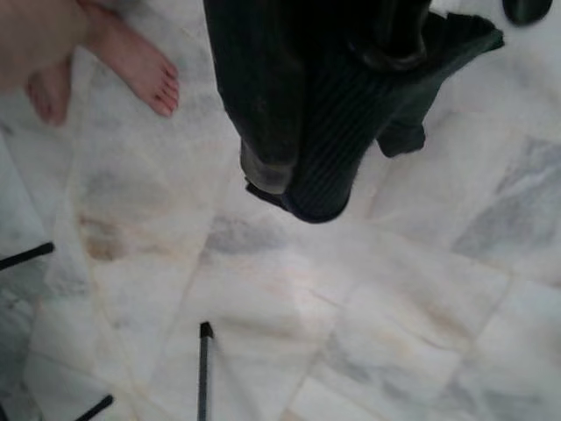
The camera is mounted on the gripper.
Let me know the depth of the point at x=384, y=320. Tell me briefly.
=> 28.7 inches from the camera.
Tell me the distance from the viewpoint to the point at x=184, y=278. Answer in a sentence.
=> It's roughly 29.9 inches from the lens.
Looking at this photo, what's the depth of the point at x=18, y=380? Tell me briefly.
=> Somewhere near 35.2 inches.
Along the viewing direction, how far away is the point at x=394, y=323? Tell me briefly.
=> Estimated at 28.7 inches.
Can you measure the point at x=467, y=147 to the point at x=384, y=320? Tell me briefly.
=> Estimated: 14.8 inches.
Can you measure the point at x=18, y=380 to the point at x=314, y=275? Tell me briefly.
=> 32.2 inches or so.
the depth at the point at x=467, y=147? Tell me briefly.
=> Maybe 24.9 inches.
